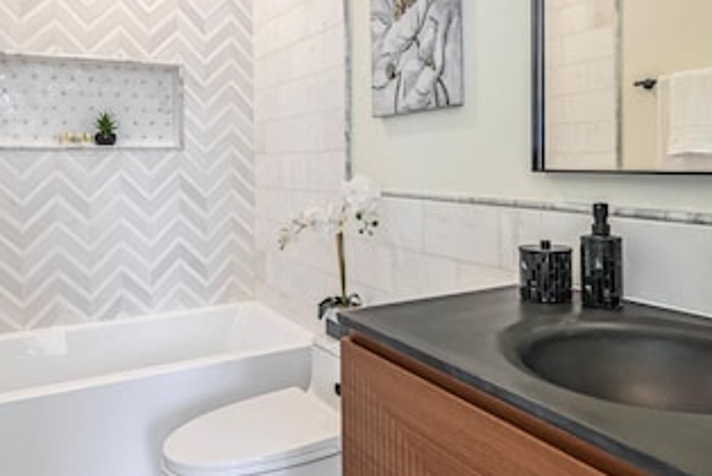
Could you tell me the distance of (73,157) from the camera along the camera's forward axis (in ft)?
8.77

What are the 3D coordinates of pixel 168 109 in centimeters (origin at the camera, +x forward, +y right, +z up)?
(289, -95, 66)

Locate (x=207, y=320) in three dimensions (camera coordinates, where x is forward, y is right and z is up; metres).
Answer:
(3.00, -0.74, -0.38)

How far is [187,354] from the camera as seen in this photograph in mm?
2973

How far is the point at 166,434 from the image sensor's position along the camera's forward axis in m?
2.17

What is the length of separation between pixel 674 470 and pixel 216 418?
4.81 ft

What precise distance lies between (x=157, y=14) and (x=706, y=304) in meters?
2.56

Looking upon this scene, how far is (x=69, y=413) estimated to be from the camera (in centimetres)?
200

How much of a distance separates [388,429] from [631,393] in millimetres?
422

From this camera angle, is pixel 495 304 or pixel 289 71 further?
pixel 289 71

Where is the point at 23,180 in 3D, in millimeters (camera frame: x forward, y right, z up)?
(2584, -1482, 271)

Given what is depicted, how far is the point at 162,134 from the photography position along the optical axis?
9.50 feet

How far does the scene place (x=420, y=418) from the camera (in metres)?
0.95

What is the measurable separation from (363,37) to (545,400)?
1607 mm

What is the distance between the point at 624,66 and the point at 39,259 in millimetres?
2485

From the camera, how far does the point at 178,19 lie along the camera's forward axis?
2775mm

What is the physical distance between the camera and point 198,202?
2.97 meters

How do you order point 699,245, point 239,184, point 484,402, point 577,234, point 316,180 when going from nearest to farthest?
point 484,402
point 699,245
point 577,234
point 316,180
point 239,184

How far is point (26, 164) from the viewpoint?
102 inches

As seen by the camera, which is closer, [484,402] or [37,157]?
[484,402]

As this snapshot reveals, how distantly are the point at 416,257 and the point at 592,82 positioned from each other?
0.77 metres

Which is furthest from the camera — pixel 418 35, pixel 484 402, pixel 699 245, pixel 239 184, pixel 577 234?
pixel 239 184

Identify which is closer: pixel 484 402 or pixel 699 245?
pixel 484 402
